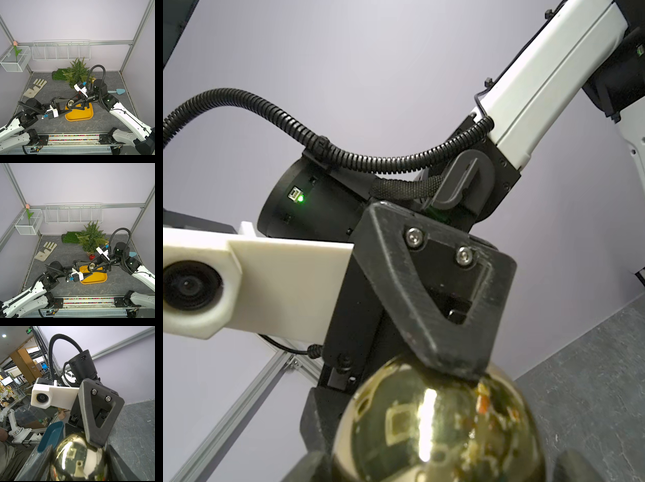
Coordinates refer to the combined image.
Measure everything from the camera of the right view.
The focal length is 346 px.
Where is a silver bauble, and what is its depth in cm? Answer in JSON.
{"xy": [439, 468], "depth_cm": 7.5}
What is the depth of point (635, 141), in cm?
33.4
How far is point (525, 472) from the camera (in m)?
0.08
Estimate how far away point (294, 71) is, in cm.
65.4
